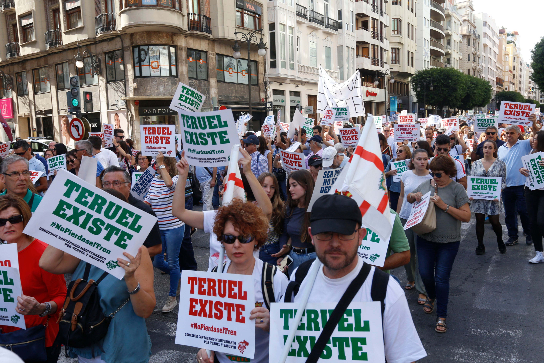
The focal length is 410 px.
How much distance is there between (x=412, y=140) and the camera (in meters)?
10.6

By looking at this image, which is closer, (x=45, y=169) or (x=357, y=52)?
(x=45, y=169)

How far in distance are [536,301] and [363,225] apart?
400 cm

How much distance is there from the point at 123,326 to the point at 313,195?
1620mm

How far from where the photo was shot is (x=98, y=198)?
2512 mm

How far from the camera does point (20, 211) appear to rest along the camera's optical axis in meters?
3.04

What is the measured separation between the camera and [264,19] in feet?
99.2

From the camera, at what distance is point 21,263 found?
9.52 feet

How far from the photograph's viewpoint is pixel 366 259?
3539mm

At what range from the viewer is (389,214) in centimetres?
237

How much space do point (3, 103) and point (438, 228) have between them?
61.6ft

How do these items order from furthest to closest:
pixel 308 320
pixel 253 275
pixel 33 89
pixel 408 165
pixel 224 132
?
1. pixel 33 89
2. pixel 408 165
3. pixel 224 132
4. pixel 253 275
5. pixel 308 320

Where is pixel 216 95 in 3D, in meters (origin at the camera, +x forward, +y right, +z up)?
(27.33, -3.67, 5.66)

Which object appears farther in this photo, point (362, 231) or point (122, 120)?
point (122, 120)

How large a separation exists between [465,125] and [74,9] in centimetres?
2503

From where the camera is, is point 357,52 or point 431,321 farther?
point 357,52

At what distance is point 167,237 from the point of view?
205 inches

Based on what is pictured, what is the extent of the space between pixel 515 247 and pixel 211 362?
6.94 meters

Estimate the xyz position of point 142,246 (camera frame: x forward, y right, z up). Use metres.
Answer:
(2.58, -0.81, -0.41)

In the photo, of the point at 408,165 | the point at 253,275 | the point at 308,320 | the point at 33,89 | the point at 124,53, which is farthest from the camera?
the point at 33,89

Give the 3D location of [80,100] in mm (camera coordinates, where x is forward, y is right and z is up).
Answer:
(11477, -5332, 2254)

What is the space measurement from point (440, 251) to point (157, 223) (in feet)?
10.5

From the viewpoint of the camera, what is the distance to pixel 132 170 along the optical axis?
9969 millimetres
